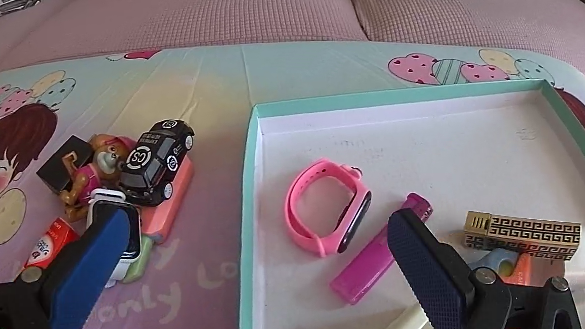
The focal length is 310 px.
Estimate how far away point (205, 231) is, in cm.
19.5
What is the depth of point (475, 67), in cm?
27.3
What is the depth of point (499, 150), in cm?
19.3
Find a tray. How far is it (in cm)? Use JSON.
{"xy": [490, 147], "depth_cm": 19.7}
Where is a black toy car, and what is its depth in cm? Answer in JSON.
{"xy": [155, 158], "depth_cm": 19.0}
